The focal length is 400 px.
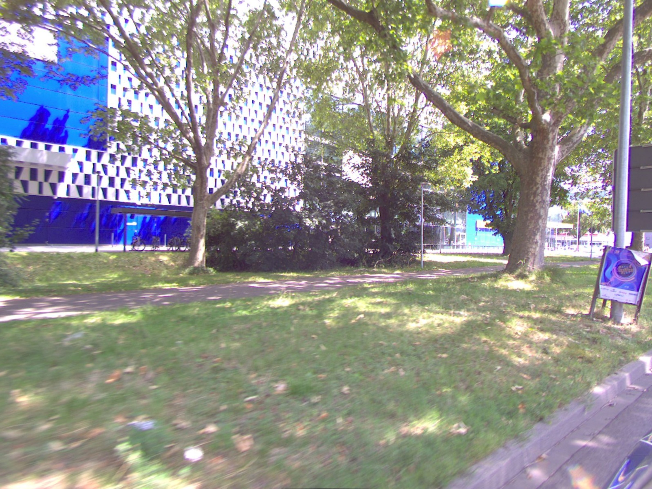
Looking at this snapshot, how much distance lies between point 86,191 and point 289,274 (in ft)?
56.4

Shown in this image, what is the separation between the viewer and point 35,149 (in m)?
22.8

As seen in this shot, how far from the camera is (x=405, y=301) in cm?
776

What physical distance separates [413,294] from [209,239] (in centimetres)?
1623

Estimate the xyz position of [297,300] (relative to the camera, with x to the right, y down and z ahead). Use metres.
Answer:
(-0.57, 1.08, 8.09)

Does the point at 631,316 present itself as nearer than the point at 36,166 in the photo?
Yes

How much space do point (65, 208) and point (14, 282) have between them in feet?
40.4

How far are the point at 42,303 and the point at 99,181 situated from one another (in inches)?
803

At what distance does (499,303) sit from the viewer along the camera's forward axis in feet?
25.2

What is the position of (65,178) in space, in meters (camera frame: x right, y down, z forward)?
(-16.58, -4.07, 25.83)

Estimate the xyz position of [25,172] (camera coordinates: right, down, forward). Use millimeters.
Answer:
(-18173, -4157, 24513)

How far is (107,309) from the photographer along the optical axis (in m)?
7.69

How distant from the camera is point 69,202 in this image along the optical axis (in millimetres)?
26087

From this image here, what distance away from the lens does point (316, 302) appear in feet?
26.4

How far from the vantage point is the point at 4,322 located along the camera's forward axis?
6680mm

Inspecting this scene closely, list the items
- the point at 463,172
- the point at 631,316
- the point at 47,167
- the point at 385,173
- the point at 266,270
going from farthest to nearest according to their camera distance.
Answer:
the point at 463,172 > the point at 47,167 > the point at 385,173 > the point at 266,270 > the point at 631,316

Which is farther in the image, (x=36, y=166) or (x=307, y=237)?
(x=36, y=166)

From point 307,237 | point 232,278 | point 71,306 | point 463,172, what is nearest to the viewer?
point 71,306

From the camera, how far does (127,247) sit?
27.4m

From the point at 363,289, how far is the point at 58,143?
24429mm

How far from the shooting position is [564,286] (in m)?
9.82

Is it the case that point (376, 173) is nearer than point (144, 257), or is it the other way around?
point (144, 257)

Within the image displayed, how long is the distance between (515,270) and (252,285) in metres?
8.03
